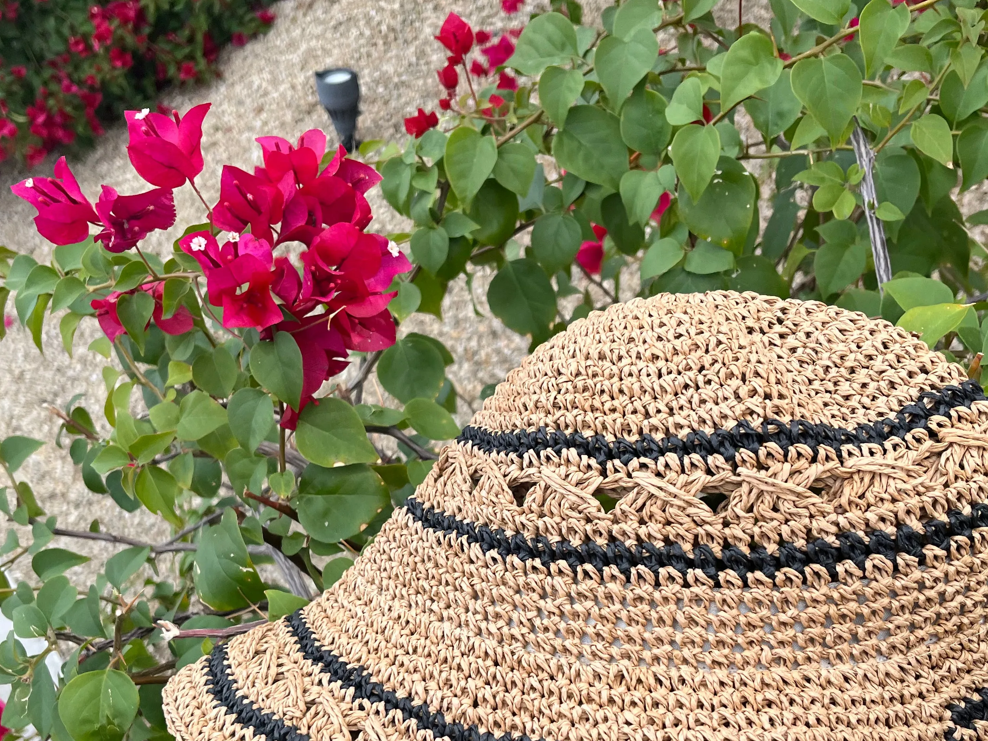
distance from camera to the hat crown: 419 millimetres
